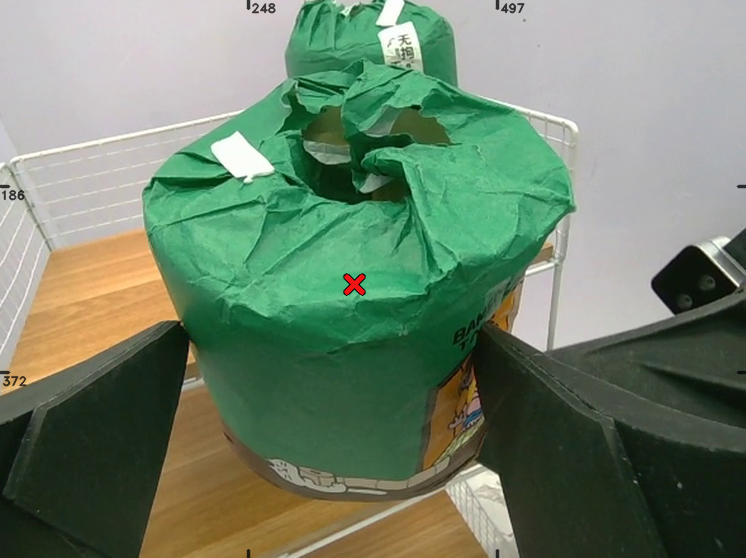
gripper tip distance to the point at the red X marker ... 5.6 cm
